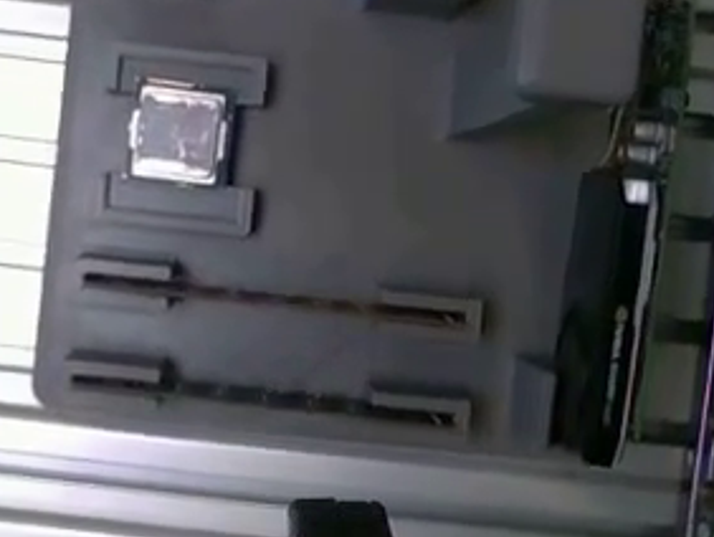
true width of the processor chip near (178,122)	3.5 cm
